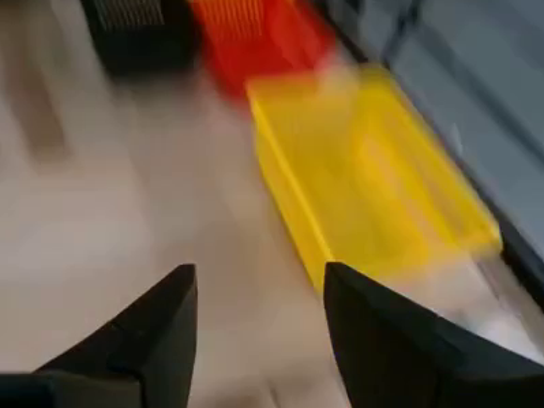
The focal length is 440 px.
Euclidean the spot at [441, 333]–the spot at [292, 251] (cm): 25
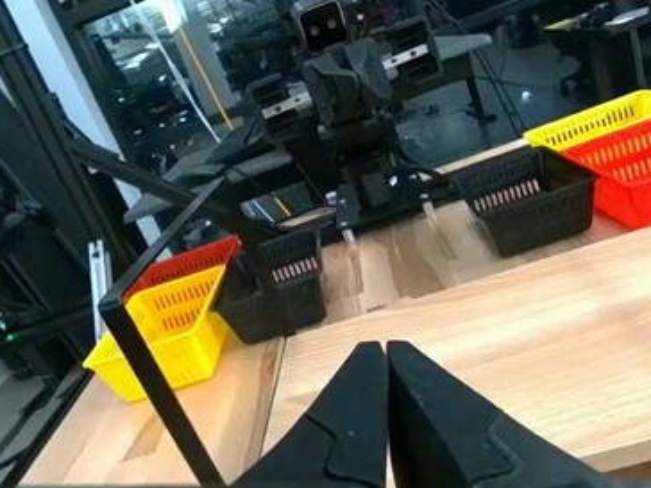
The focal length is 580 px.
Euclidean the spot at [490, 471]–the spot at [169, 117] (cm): 394
